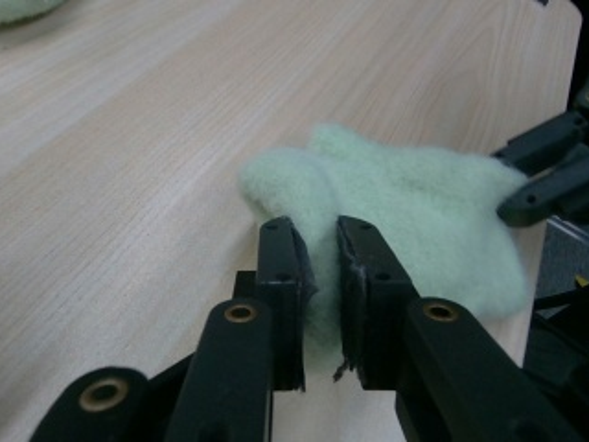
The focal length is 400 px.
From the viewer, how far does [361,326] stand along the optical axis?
78mm

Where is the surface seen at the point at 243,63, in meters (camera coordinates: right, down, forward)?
(-0.025, -0.076, 0.192)

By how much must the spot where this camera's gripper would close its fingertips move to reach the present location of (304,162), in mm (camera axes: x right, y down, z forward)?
(-4, -25, 4)

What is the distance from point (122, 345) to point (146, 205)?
0.160 feet

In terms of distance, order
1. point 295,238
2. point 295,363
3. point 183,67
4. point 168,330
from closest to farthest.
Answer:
1. point 295,363
2. point 295,238
3. point 168,330
4. point 183,67

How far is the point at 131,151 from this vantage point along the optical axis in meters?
0.149

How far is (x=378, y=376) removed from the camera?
0.255ft

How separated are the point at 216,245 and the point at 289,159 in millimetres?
44

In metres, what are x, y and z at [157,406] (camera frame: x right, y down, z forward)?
(-0.021, 0.028, 0.060)

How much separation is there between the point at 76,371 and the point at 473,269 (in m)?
0.125

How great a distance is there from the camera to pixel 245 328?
2.55 inches

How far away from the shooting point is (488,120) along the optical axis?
0.226 metres

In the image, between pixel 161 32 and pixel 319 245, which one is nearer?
pixel 319 245

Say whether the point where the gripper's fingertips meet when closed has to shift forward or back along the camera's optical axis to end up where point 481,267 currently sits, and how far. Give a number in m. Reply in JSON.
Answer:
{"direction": "forward", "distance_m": 0.023}

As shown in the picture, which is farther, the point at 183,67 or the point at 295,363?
the point at 183,67

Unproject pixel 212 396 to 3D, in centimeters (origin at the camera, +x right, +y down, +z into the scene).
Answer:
(-1.1, 2.3, 5.2)

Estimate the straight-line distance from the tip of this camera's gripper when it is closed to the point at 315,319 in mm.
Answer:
25

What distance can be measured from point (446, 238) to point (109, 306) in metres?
0.107

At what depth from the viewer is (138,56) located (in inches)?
6.88

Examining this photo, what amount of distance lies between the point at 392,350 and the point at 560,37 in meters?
0.336

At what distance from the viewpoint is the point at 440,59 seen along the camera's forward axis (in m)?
0.243

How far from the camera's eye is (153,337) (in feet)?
0.391

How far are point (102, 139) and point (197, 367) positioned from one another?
0.396 feet

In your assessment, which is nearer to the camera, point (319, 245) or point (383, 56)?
point (319, 245)

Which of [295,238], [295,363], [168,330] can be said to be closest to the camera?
[295,363]

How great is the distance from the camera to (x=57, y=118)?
147 mm

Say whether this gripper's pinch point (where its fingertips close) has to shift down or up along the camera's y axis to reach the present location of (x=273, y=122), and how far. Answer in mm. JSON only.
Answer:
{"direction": "up", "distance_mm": 51}
